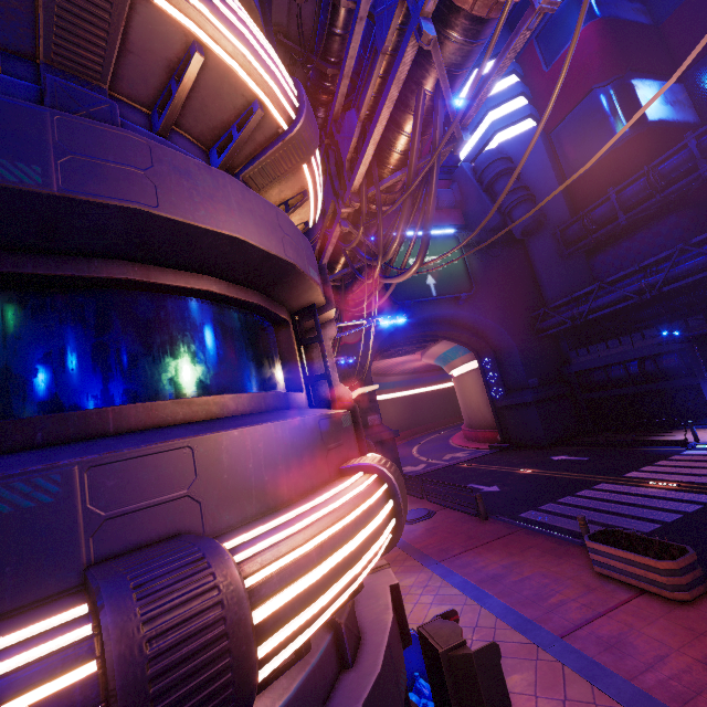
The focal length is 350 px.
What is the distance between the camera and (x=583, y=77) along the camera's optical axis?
28.7 metres

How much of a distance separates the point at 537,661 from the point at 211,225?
365 inches

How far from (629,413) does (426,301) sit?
16.9 metres

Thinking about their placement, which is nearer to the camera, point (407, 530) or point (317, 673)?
point (317, 673)

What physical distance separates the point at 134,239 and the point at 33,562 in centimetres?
218

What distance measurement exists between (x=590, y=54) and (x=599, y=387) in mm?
26382

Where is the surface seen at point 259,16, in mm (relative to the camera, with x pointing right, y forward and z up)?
(-1508, 5645, 5389)

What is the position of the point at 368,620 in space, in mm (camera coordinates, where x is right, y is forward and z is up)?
(170, 4035, -3045)

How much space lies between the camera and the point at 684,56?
2862 centimetres

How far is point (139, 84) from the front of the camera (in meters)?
3.15

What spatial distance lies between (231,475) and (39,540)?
3.35ft

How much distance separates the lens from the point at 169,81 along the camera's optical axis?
3.23 m

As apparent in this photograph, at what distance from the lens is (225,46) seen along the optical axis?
127 inches

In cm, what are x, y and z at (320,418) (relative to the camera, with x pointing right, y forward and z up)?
(-32, 353, -64)

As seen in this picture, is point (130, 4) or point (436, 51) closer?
point (130, 4)

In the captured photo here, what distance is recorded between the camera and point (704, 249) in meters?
19.9

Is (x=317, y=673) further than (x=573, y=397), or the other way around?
(x=573, y=397)

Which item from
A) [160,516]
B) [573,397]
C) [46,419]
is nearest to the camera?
[160,516]

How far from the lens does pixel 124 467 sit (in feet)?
6.82

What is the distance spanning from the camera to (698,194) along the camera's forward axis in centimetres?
2548

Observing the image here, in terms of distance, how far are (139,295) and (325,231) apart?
32.6ft

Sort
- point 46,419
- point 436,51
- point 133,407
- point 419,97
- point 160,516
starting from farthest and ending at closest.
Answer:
point 419,97 > point 436,51 > point 133,407 > point 46,419 > point 160,516

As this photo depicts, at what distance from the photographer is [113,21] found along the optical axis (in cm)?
269
